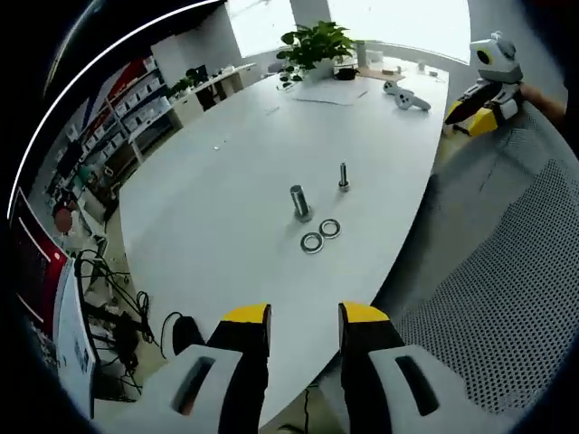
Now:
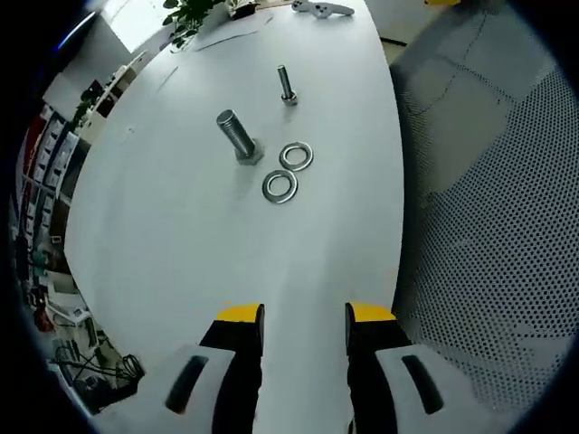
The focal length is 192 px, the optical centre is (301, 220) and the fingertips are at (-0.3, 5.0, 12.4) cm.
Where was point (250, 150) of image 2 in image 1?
[304, 213]
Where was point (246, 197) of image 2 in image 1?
[288, 241]
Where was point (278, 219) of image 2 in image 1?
[301, 264]
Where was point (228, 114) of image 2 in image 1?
[298, 188]
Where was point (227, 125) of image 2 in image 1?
[295, 195]
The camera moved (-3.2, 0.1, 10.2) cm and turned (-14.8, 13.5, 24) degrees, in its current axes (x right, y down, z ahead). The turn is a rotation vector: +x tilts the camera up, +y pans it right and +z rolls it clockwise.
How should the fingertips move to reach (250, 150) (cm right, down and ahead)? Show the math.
Match in image 1: (304, 213)
Lens distortion: too large to triangulate
Depth: about 18.7 cm
Right of the camera: about -5.4 cm
Down from the camera: about -7.3 cm
From the fingertips = (right, down, depth) - fingertips = (-5.4, -7.3, 18.7) - (-0.3, 5.0, 12.4) = (-5.1, -12.3, 6.3) cm
Is that point where the fingertips would close? no
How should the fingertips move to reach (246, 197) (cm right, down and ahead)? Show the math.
Match in image 1: (288, 241)
Lens distortion: small
Without the rotation = (288, 241) rotated by (14.8, -13.5, -24) degrees = (242, 206)
Parallax in y = 206 - 197 = 9 px, too small to triangulate
Depth: about 19.3 cm
Right of the camera: about -5.8 cm
Down from the camera: about -2.3 cm
From the fingertips = (right, down, depth) - fingertips = (-5.8, -2.3, 19.3) - (-0.3, 5.0, 12.4) = (-5.5, -7.3, 6.9) cm
Is that point where the fingertips would close? no
